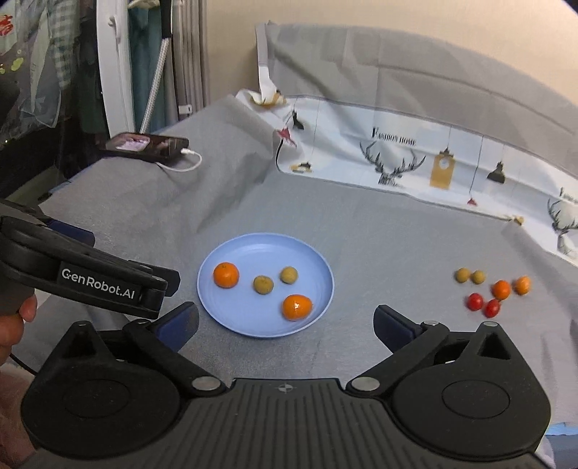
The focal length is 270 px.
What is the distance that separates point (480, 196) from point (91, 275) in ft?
2.75

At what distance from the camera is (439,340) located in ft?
0.25

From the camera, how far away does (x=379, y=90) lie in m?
0.62

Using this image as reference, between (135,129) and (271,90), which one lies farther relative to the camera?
(135,129)

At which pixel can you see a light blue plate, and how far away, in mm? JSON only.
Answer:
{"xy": [253, 249], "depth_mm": 457}

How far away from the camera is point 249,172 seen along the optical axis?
0.57 metres

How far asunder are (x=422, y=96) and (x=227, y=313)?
0.70 m

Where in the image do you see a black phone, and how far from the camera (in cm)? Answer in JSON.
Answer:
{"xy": [146, 146], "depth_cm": 39.5}

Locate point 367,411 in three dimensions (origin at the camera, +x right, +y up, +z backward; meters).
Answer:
(0.017, -0.036, -0.047)

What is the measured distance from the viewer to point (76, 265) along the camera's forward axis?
3.45 inches

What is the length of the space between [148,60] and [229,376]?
103.7 cm

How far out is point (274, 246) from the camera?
46.4cm

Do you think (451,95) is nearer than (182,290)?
No

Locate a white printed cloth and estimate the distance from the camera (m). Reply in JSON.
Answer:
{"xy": [415, 159], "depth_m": 0.670}

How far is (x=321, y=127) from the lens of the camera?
71.7 cm

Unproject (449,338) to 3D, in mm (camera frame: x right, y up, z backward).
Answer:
(57, -34, -78)

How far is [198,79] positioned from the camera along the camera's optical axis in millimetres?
935

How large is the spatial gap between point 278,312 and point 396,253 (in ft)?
0.85

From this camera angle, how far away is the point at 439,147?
0.62 metres
